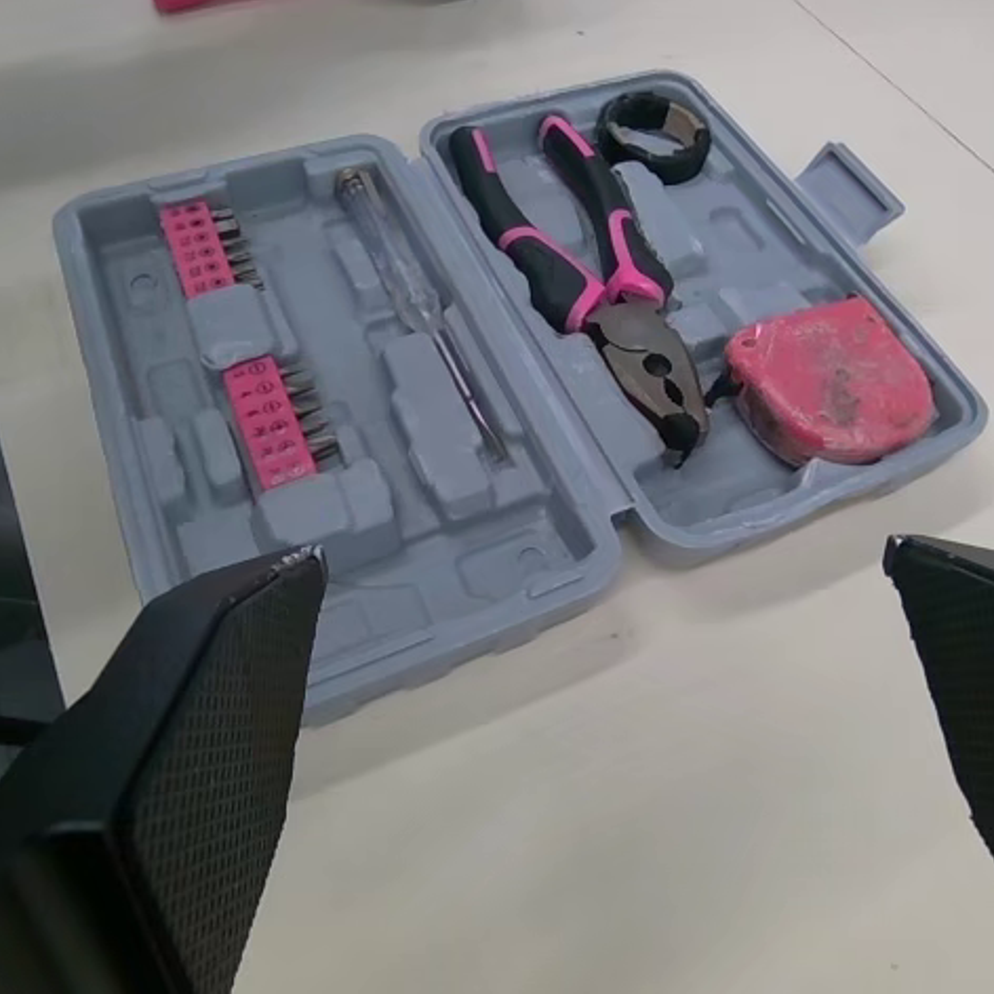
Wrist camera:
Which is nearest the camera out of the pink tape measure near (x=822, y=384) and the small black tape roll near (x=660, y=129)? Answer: The pink tape measure.
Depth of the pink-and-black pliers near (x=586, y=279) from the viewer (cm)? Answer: Roughly 27.3 cm.
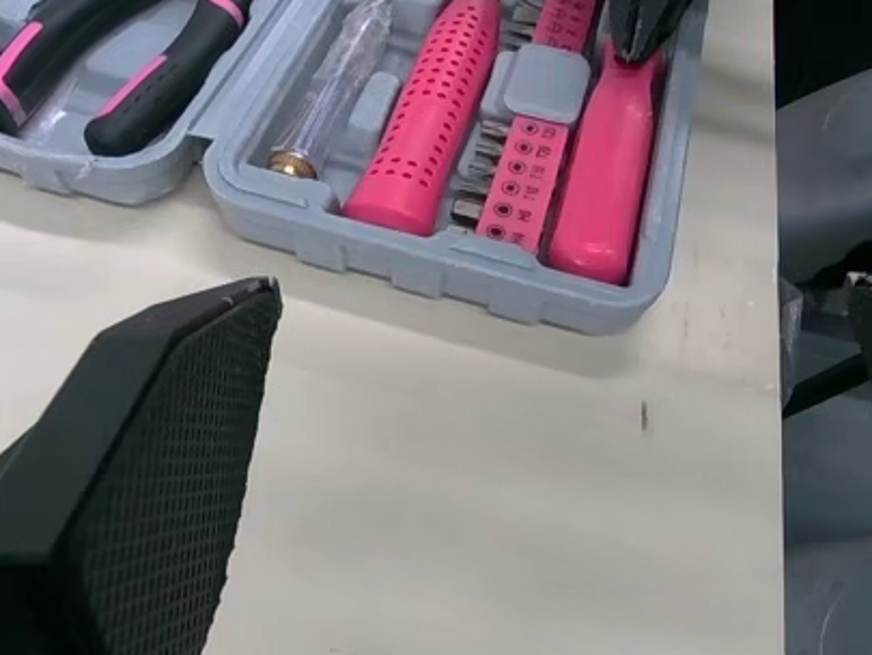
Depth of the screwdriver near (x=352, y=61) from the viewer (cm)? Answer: Roughly 24.9 cm.
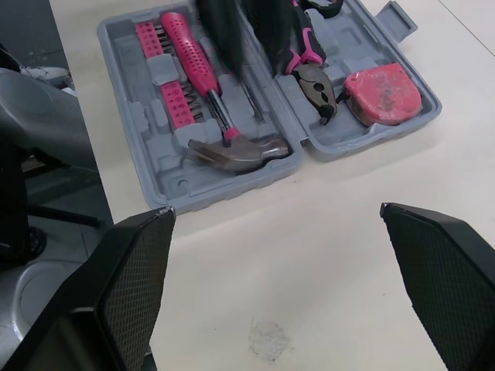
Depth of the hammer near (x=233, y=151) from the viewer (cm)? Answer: Roughly 22.0 cm.
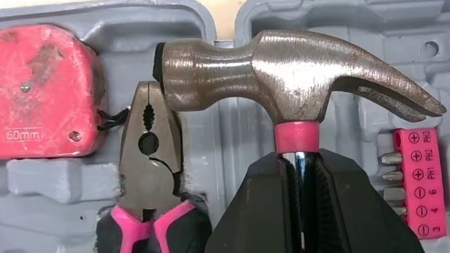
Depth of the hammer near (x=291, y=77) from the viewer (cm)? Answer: Roughly 9.2 cm.
